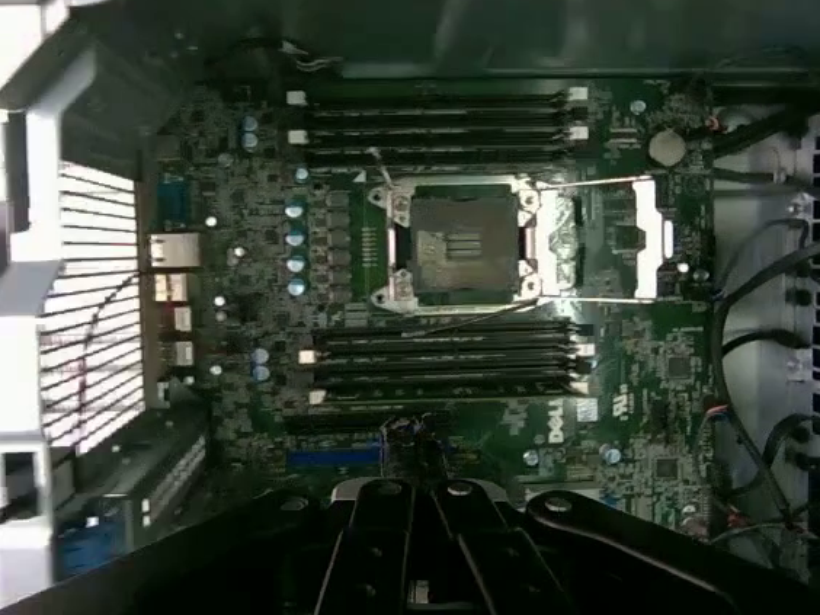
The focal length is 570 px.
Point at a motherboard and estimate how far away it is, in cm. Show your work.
Location: (471, 258)
Edges: (156, 298), (710, 306)
Apparent size = sqrt((710 - 156)^2 + (306 - 298)^2) = 554 px
Real size ≈ 29.9 cm
Depth = focal length * real size / apparent size = 570 * 29.9 / 554 = 30.8 cm
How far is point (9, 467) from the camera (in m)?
0.163
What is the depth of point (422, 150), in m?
0.310
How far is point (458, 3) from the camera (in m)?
0.209
